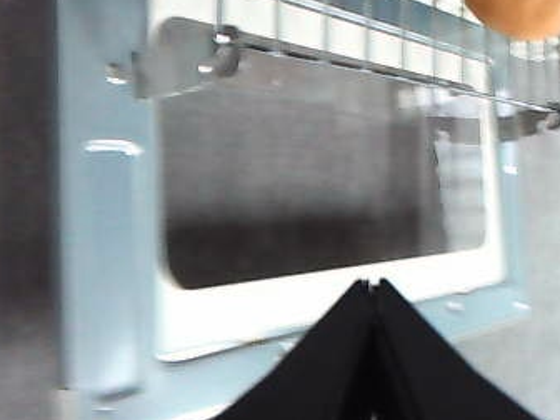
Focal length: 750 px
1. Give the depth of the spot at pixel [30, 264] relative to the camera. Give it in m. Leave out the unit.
0.258
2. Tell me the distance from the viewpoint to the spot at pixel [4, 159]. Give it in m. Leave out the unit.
0.250
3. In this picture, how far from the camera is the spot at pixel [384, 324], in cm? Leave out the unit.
11.1
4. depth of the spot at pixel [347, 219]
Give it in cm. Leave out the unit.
37.9
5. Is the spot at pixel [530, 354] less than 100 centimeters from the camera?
Yes.
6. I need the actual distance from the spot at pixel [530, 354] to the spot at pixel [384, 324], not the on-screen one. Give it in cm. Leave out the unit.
47.5
